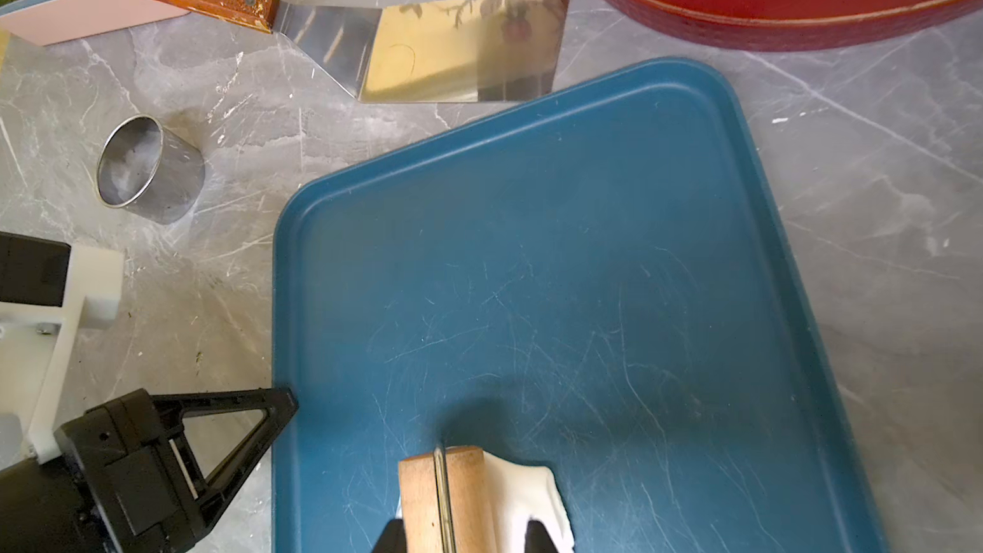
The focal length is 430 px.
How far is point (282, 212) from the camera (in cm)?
26.9
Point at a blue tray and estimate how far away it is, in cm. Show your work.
Position in the image: (540, 294)
Endpoints: (273, 368), (828, 368)
Size in the image = 828 - 273 = 555 px
Real size ≈ 26.5 cm
Depth = focal length × real size / size in the image = 430 × 26.5 / 555 = 20.5 cm
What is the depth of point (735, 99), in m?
0.197
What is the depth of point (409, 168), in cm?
25.2
